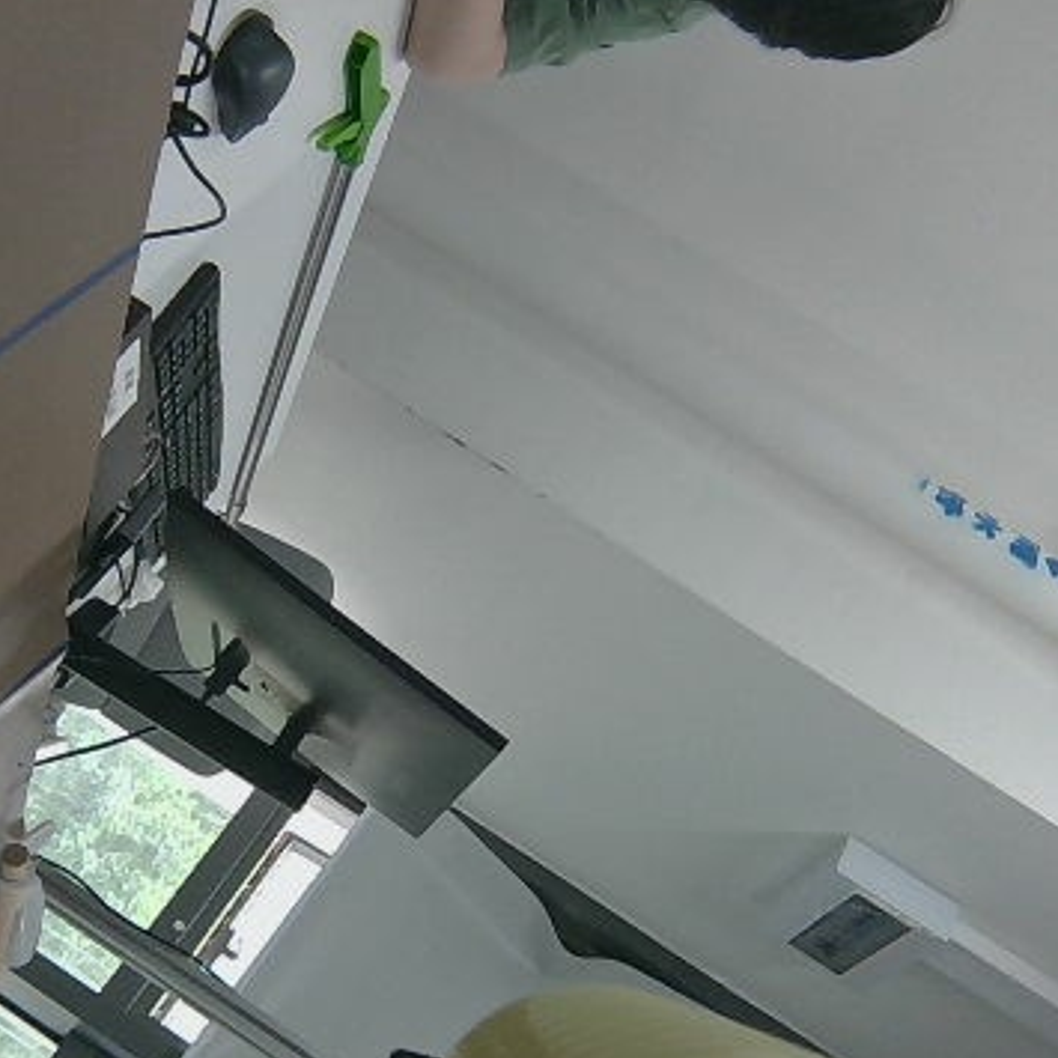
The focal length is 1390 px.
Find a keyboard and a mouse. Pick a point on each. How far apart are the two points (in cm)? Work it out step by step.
Keyboard: pixel (186, 338), depth ≈ 123.8 cm
Mouse: pixel (251, 75), depth ≈ 100.6 cm
Gap across the image ≈ 14.9 cm
Depth gap = 123.8 − 100.6 = 23.2 cm
Total distance = √(gap across the image² + depth gap²) = √(14.9² + 23.2²) = 27.6 cm
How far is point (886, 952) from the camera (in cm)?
262.7
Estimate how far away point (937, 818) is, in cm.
244.5
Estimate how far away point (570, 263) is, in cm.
253.7
